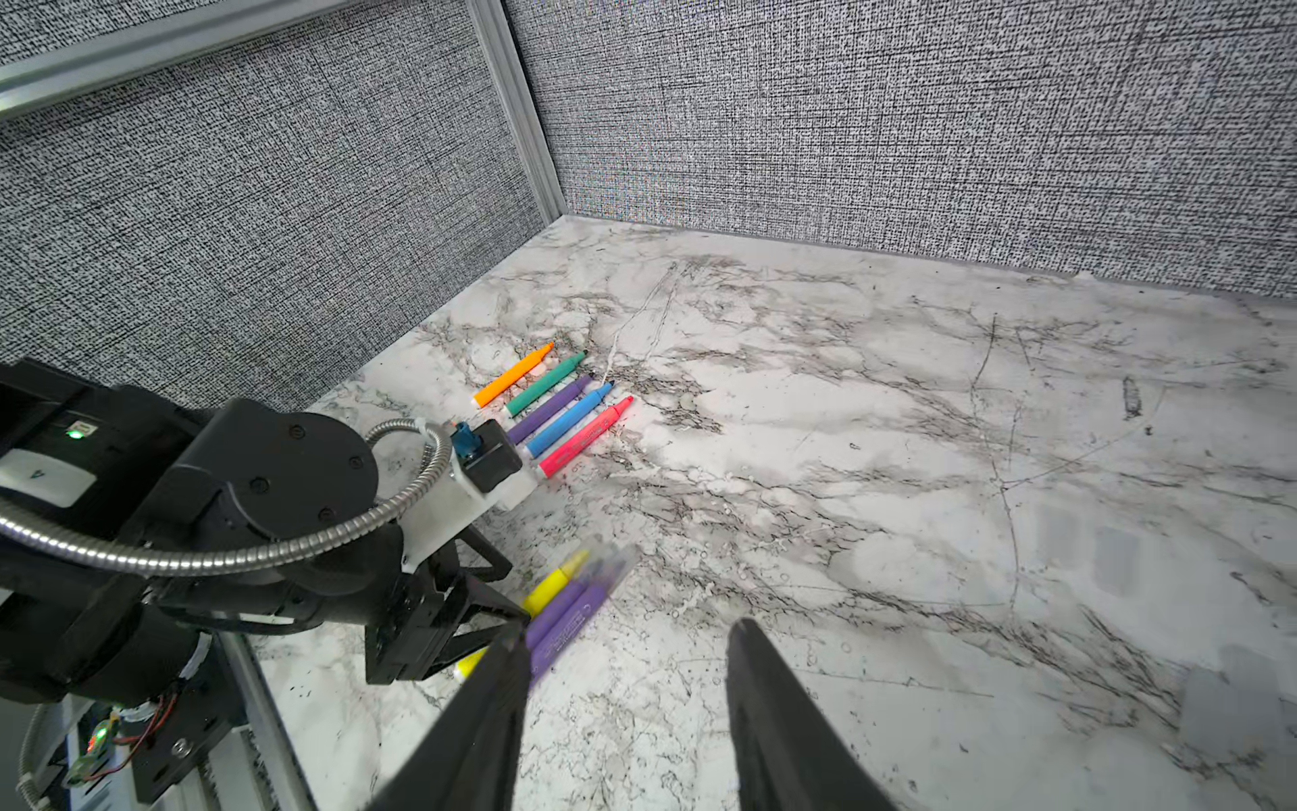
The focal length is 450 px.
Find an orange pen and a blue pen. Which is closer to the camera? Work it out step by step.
Orange pen: at (533, 359), depth ~ 56.7 cm
Blue pen: at (569, 418), depth ~ 47.5 cm
Comparison: 47.5 < 56.7
Answer: blue pen
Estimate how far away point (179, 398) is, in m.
0.593
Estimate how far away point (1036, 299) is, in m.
0.441
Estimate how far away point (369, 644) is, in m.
0.274
